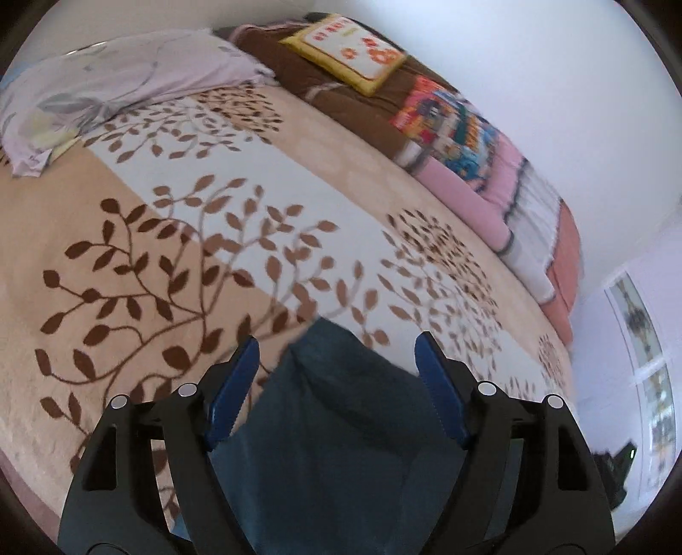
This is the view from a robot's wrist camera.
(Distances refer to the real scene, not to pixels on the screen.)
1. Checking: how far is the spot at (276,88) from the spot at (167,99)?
My estimate is 34.1 centimeters.
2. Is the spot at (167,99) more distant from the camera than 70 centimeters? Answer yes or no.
no
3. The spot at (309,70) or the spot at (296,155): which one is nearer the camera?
The nearer one is the spot at (296,155).
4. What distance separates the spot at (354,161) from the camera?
I'd say 52.5 centimeters.
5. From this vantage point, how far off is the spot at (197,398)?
Close to 6.7 centimeters.
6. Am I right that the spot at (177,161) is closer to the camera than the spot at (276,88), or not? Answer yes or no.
yes
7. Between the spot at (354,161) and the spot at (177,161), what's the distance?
It comes to 35.9 centimeters.
